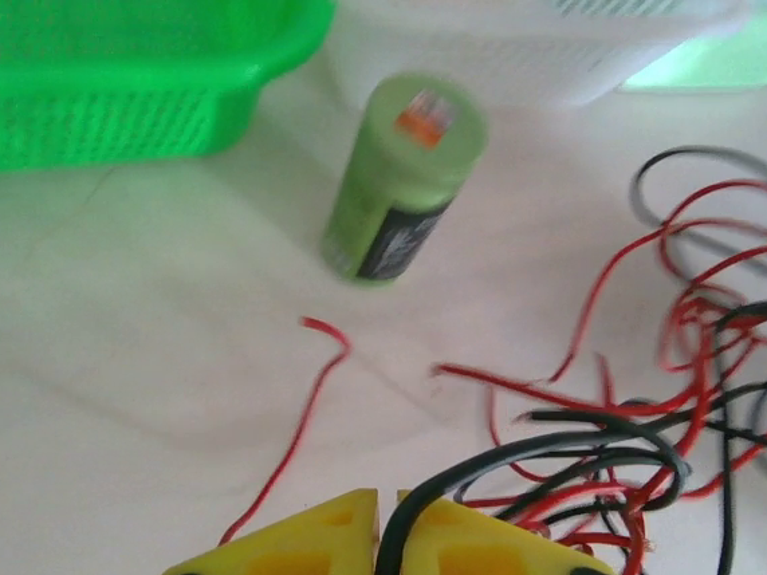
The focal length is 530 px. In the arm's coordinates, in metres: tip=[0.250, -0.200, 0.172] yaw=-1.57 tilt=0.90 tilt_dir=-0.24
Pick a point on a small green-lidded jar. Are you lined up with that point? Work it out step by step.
Small green-lidded jar: at (423, 134)
Spot straight below the gripper: (286, 540)
Error right in the picture ≈ 0.031 m
Error up in the picture ≈ 0.140 m
Picture right, in the arm's axes = (cos(yaw), sin(yaw)) = (cos(-1.57), sin(-1.57)) = (0.001, -1.000)
Picture up, in the arm's axes = (-sin(yaw), cos(yaw)) = (1.000, 0.001)
Move = error right × picture right + error up × picture up = 0.031 × (0.001, -1.000) + 0.140 × (1.000, 0.001) = (0.140, -0.031) m
Goal = tip + move = (0.250, -0.200) + (0.140, -0.031) = (0.390, -0.231) m
Distance to move = √(0.140² + (-0.031)²) = 0.143 m
Lined up (within 0.02 m)? 0.143 ≥ 0.02, so no
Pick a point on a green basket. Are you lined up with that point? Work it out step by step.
Green basket: at (62, 81)
Spot straight below the gripper: (286, 540)
Error right in the picture ≈ -0.097 m
Error up in the picture ≈ 0.143 m
Picture right, in the arm's axes = (cos(yaw), sin(yaw)) = (cos(-1.57), sin(-1.57)) = (0.001, -1.000)
Picture up, in the arm's axes = (-sin(yaw), cos(yaw)) = (1.000, 0.001)
Move = error right × picture right + error up × picture up = -0.097 × (0.001, -1.000) + 0.143 × (1.000, 0.001) = (0.143, 0.097) m
Goal = tip + move = (0.250, -0.200) + (0.143, 0.097) = (0.393, -0.103) m
Distance to move = √(0.143² + 0.097²) = 0.173 m
Lined up (within 0.02 m)? 0.173 ≥ 0.02, so no
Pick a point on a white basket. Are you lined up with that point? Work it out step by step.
White basket: at (518, 52)
Spot straight below the gripper: (286, 540)
Error right in the picture ≈ 0.093 m
Error up in the picture ≈ 0.227 m
Picture right, in the arm's axes = (cos(yaw), sin(yaw)) = (cos(-1.57), sin(-1.57)) = (0.001, -1.000)
Picture up, in the arm's axes = (-sin(yaw), cos(yaw)) = (1.000, 0.001)
Move = error right × picture right + error up × picture up = 0.093 × (0.001, -1.000) + 0.227 × (1.000, 0.001) = (0.227, -0.093) m
Goal = tip + move = (0.250, -0.200) + (0.227, -0.093) = (0.477, -0.293) m
Distance to move = √(0.227² + (-0.093)²) = 0.245 m
Lined up (within 0.02 m)? 0.245 ≥ 0.02, so no
